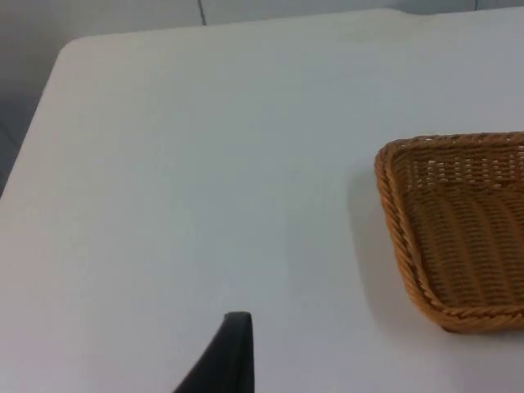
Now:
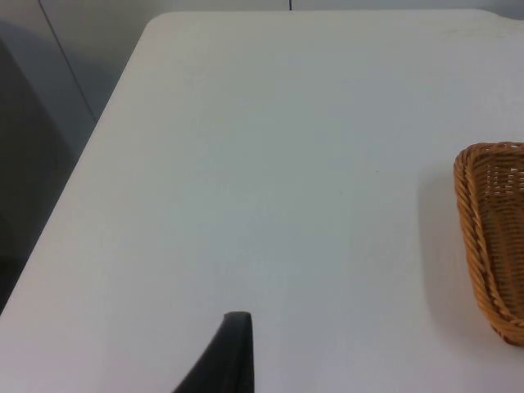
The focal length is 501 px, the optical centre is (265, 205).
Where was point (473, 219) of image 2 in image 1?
[397, 214]
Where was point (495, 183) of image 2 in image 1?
[417, 177]
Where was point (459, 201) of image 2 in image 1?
[382, 198]
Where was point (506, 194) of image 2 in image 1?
[428, 186]
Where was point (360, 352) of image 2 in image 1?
[305, 361]
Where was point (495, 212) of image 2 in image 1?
[420, 204]
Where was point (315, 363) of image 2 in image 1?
[261, 379]
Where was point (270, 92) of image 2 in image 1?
[193, 108]
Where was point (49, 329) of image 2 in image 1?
out of view
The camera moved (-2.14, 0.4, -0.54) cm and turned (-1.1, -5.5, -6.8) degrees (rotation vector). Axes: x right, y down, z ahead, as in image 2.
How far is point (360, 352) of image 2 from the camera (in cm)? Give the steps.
Same point in image 1: (305, 361)
Lens distortion: small
With the camera's turn undone = (305, 361) rotated by (1.1, 5.5, 6.8) degrees = (335, 359)
Disparity in x = 335 − 360 = -25 px
Pixels from centre = 335 − 265 = 70 px
Depth = (focal length × move right − pixels from centre × move ahead) / disparity = (501 × (-2.14) − 70 × (-0.54)) / (-25) = (-1072.14 − (-37.8)) / (-25) = -1034.34 / (-25) = 41.4 cm
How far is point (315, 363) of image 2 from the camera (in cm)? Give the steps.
Same point in image 1: (261, 379)
Lens distortion: small
With the camera's turn undone = (261, 379) rotated by (1.1, 5.5, 6.8) degrees = (289, 370)
Disparity in x = 289 − 315 = -26 px
Pixels from centre = 289 − 265 = 24 px
Depth = (focal length × move right − pixels from centre × move ahead) / disparity = (501 × (-2.14) − 24 × (-0.54)) / (-26) = (-1072.14 − (-12.96)) / (-26) = -1059.18 / (-26) = 40.7 cm
